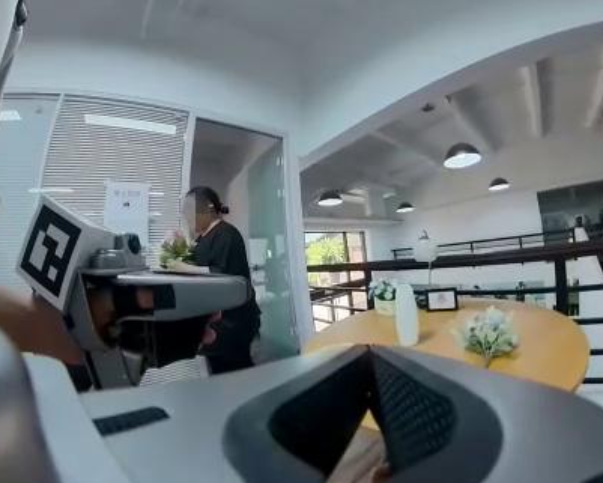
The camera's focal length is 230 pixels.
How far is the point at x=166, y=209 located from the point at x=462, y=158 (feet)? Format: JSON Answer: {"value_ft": 10.2}
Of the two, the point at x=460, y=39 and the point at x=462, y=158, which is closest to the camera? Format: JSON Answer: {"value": "point at x=460, y=39"}
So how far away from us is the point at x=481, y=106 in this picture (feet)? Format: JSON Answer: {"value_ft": 9.1}
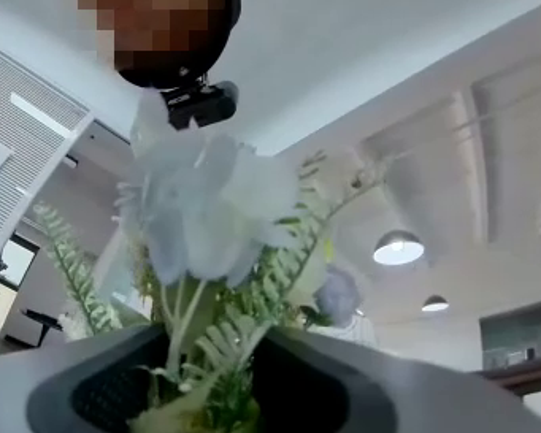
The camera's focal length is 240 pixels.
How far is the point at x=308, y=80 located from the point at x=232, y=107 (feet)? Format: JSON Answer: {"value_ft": 5.8}
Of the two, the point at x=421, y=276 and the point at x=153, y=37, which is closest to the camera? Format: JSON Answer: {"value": "point at x=153, y=37"}
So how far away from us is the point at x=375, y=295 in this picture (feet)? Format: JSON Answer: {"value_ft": 18.5}
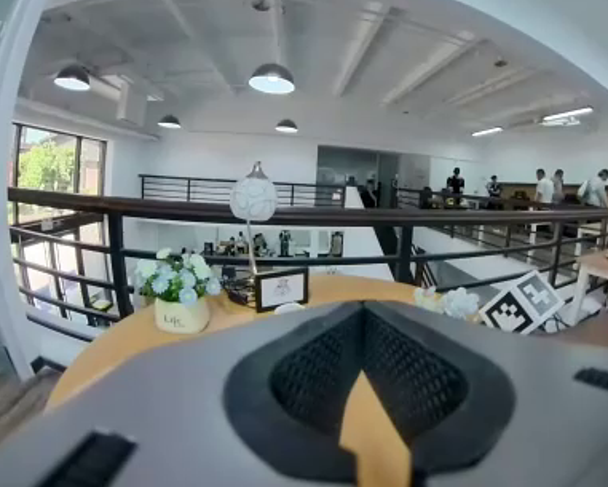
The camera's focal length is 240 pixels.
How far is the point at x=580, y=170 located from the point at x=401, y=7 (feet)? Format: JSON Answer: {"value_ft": 17.1}
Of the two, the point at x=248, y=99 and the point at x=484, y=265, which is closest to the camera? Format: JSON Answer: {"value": "point at x=484, y=265"}
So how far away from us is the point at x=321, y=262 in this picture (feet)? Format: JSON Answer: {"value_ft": 3.5}
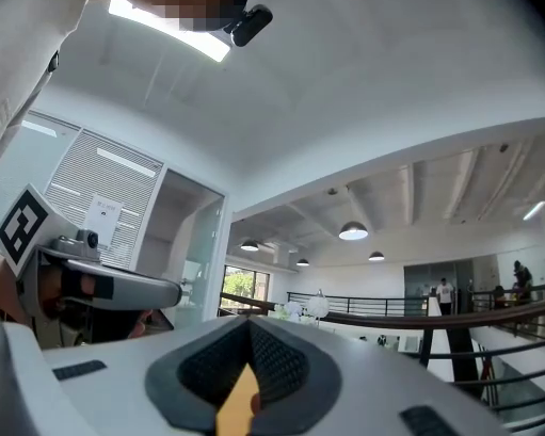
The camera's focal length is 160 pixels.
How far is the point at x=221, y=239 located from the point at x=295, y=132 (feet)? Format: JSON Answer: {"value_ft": 6.1}
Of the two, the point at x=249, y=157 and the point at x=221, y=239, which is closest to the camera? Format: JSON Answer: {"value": "point at x=221, y=239"}
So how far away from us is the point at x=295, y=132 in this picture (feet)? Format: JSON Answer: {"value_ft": 7.4}
